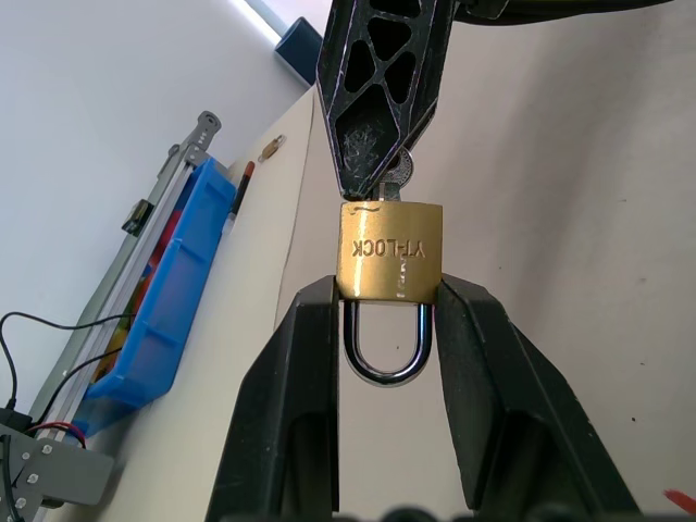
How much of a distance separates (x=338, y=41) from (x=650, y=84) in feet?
0.613

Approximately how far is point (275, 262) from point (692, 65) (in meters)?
0.326

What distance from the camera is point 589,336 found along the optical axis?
6.35 inches

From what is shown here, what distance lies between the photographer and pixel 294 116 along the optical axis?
648 mm

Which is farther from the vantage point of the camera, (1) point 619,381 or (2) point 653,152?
(2) point 653,152

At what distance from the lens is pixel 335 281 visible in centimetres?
9.6

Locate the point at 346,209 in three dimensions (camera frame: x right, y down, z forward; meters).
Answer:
(0.000, -0.013, 0.096)

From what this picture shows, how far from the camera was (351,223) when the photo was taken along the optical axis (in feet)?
0.309

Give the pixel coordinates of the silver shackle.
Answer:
(386, 346)

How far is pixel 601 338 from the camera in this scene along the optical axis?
158 mm

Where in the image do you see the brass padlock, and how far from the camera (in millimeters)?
(388, 248), 91 millimeters

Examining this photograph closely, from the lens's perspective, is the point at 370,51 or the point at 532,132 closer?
the point at 370,51

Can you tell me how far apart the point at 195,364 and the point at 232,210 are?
0.244 metres

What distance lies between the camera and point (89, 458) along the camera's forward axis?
0.387m

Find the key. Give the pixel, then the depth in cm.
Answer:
(398, 170), 9.8 cm

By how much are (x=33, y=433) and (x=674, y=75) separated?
1.731 feet

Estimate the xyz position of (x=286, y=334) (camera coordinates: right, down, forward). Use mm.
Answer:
(-11, 12, 74)

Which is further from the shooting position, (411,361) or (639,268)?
(639,268)

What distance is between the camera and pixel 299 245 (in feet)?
1.288

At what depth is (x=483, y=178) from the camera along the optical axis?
254mm
